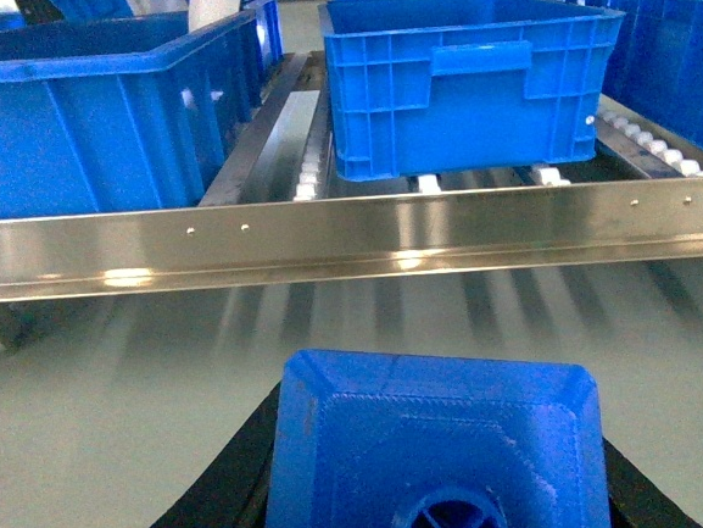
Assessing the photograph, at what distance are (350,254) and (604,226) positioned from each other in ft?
0.93

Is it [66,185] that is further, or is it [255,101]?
[255,101]

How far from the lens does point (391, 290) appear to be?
3.079ft

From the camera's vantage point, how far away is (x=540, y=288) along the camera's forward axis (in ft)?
2.97

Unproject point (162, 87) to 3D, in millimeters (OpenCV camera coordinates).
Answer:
(-179, -168, 478)

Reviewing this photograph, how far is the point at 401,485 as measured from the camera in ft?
0.20

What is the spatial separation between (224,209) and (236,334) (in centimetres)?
41.5

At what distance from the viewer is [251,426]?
0.08 meters

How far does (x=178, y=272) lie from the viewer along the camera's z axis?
0.57 m

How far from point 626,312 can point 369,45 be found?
0.66 m

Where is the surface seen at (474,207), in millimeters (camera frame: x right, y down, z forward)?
(128, -58, 508)

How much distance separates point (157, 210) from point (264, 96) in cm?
52.3

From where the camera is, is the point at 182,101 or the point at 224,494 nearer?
the point at 224,494

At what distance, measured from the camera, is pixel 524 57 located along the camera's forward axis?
19.80 inches

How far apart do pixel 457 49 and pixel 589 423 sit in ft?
1.65

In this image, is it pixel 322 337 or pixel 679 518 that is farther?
pixel 322 337

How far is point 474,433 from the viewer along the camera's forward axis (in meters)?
0.06

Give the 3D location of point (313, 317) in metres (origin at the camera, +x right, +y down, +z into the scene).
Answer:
(-0.069, 0.098, 0.901)

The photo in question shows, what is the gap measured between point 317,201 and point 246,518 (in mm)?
460

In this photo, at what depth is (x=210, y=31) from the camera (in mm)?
594

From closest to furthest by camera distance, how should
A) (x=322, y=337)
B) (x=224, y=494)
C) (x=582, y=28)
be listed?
(x=224, y=494), (x=582, y=28), (x=322, y=337)

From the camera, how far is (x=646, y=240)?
539 mm

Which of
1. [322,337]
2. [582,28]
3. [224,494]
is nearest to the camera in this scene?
[224,494]
